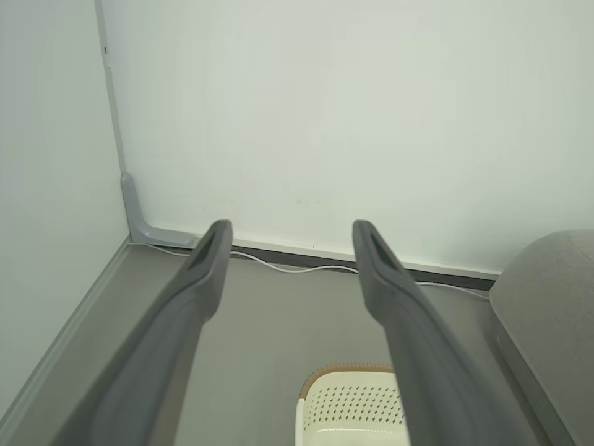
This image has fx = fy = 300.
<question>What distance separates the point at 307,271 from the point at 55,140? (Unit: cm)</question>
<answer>The distance from the point at 307,271 to the point at 55,140 is 58 cm.</answer>
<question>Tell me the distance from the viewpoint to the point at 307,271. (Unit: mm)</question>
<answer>From the lens, the point at 307,271 is about 772 mm away.</answer>
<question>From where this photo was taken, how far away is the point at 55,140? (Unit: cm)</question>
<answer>Looking through the camera, the point at 55,140 is about 40 cm away.</answer>
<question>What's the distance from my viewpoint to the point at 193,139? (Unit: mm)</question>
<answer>The point at 193,139 is at a depth of 597 mm.</answer>
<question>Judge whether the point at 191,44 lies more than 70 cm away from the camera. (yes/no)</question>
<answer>no</answer>
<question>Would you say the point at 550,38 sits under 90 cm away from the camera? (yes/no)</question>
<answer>yes</answer>
